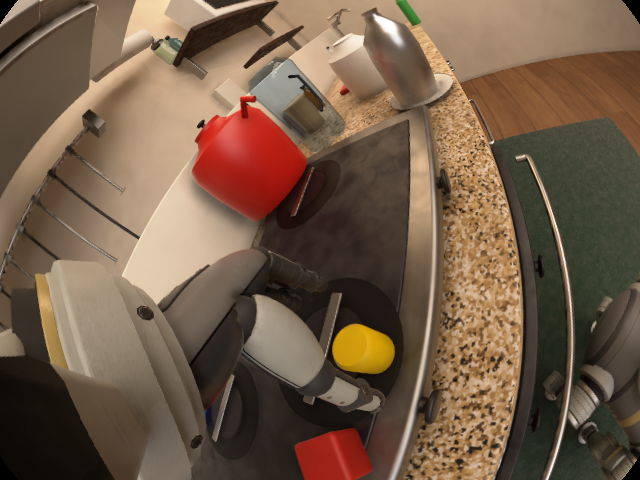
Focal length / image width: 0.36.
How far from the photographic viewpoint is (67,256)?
515mm

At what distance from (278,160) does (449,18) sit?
2.43m

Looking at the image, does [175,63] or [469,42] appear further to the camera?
[469,42]

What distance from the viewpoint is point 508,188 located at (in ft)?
1.16

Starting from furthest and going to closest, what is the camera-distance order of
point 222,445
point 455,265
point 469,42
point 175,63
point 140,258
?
1. point 469,42
2. point 175,63
3. point 140,258
4. point 222,445
5. point 455,265

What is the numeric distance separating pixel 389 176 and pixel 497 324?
0.26 metres

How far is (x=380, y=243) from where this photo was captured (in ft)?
0.96

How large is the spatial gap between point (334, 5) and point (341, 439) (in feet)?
9.14

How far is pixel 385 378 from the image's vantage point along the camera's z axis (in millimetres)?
193

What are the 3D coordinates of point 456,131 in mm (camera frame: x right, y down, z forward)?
(246, -196, 338)

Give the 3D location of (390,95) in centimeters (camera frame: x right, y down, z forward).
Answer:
(20.9, -42.8, 57.7)

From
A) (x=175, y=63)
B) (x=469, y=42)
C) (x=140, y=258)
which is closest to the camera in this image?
(x=140, y=258)

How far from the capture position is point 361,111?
2.100 feet

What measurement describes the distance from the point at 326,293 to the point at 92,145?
1149 millimetres

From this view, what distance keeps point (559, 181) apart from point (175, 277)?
69.92 inches

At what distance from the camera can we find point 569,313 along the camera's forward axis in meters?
0.20

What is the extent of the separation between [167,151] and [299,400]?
3.738ft

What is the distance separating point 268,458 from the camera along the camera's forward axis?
0.21 meters

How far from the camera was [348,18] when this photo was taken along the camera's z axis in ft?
5.08

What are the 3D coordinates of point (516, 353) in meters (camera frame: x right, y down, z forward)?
(0.187, 0.108, 0.146)

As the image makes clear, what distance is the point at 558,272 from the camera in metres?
0.66

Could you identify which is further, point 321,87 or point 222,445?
point 321,87

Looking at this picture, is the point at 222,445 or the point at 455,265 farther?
the point at 222,445
